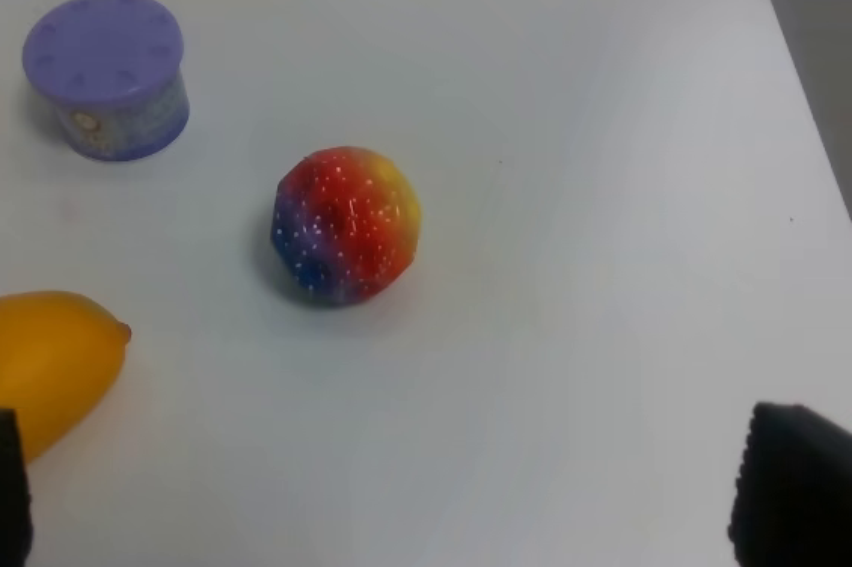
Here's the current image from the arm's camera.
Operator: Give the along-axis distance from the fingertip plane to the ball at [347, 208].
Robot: 10.1 inches
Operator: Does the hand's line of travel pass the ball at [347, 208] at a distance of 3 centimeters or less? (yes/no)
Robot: no
